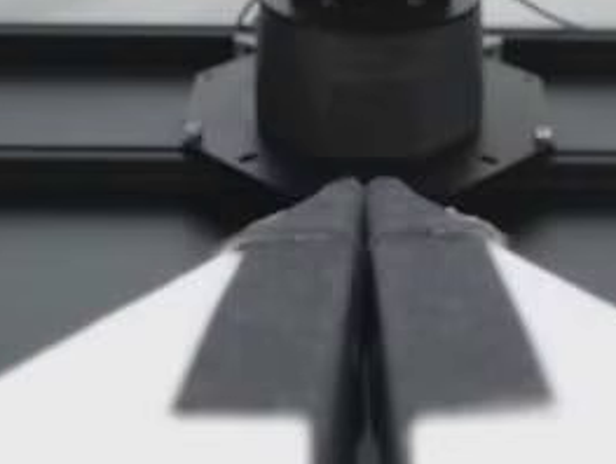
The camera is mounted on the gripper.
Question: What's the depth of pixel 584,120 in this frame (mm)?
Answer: Looks like 856 millimeters.

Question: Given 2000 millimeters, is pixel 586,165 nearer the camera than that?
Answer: yes

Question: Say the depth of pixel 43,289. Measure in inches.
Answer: About 27.8 inches from the camera.

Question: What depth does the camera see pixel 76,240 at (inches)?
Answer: Its depth is about 29.5 inches.

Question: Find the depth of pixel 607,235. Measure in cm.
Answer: 74.2 centimeters or so.

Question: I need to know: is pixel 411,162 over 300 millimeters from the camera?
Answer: yes

